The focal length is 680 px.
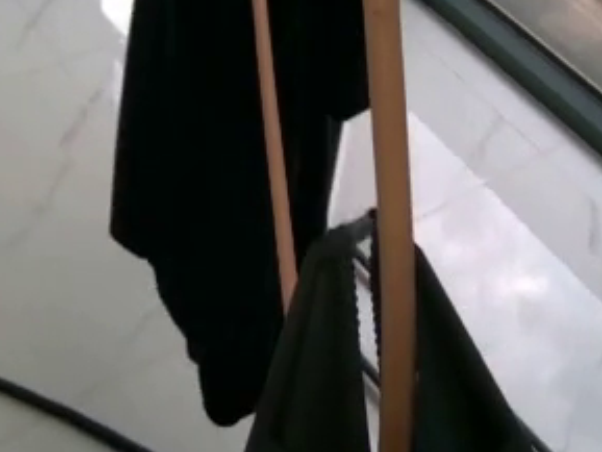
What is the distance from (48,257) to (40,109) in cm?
42.0

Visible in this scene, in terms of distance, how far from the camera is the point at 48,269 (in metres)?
1.327

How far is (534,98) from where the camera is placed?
167.7cm

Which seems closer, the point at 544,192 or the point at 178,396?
the point at 178,396

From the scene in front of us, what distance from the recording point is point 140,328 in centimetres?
126.4

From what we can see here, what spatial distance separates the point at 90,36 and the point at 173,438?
3.535 feet

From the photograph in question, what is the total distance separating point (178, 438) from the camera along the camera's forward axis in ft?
3.750

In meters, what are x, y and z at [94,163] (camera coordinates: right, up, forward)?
(-0.450, 0.135, 1.496)

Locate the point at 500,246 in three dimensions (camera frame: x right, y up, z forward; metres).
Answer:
(0.423, -0.045, 1.419)

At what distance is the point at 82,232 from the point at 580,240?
1.046 m

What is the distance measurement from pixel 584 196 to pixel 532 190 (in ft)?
0.385

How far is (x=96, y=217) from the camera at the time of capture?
1.402 metres

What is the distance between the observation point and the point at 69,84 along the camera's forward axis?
1637 mm

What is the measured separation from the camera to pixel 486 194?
4.931ft

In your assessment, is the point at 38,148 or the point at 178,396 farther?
the point at 38,148

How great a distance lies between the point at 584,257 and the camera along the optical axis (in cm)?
141.6

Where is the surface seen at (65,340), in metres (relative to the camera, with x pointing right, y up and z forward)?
(-0.432, -0.213, 1.238)

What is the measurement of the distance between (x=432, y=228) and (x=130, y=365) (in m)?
0.676

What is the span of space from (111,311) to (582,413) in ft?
2.939

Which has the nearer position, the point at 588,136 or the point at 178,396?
the point at 178,396

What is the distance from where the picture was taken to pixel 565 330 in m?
1.310
